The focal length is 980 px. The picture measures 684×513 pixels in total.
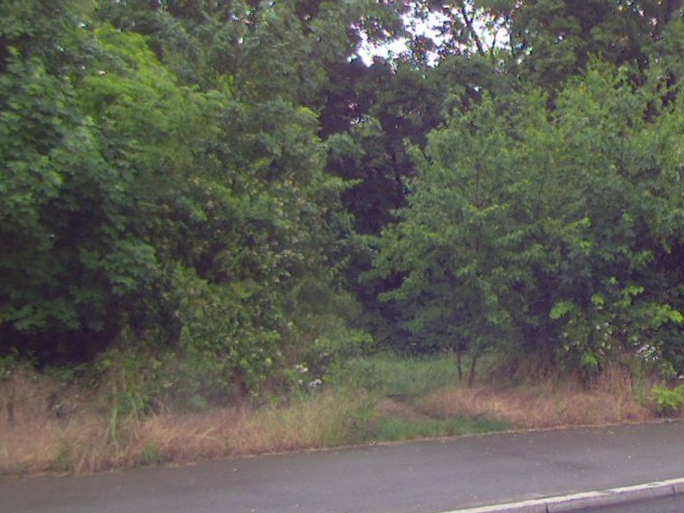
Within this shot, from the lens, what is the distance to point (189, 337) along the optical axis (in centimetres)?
1210

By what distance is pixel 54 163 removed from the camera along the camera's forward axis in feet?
35.3

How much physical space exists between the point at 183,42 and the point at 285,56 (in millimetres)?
1514

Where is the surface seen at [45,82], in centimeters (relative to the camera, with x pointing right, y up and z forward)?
(-331, 190, 1177)

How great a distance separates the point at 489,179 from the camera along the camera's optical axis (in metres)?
13.3

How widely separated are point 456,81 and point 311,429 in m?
16.3

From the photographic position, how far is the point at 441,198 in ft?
43.4

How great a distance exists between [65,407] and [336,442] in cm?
305

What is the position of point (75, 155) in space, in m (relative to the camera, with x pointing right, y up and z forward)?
(-2.75, 1.02, 10.83)

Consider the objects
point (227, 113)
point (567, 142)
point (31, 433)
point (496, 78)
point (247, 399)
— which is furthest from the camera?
point (496, 78)

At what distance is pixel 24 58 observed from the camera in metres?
11.1

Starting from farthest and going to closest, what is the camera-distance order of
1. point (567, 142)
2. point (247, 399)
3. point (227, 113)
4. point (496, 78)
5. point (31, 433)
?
point (496, 78)
point (567, 142)
point (227, 113)
point (247, 399)
point (31, 433)

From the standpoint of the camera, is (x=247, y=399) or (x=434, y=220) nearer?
(x=247, y=399)

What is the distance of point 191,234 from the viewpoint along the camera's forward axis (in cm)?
1259

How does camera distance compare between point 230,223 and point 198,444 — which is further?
point 230,223

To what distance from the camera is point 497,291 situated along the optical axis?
13.7 meters

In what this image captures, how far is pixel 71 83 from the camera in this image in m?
12.8

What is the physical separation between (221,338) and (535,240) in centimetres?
455

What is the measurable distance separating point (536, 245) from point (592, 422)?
2404 mm

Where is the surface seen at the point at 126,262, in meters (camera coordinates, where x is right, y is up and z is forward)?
(-2.35, -0.07, 11.36)

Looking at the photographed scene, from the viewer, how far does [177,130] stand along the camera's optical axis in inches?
465

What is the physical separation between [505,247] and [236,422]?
4.29 meters

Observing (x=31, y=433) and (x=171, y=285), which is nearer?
(x=31, y=433)
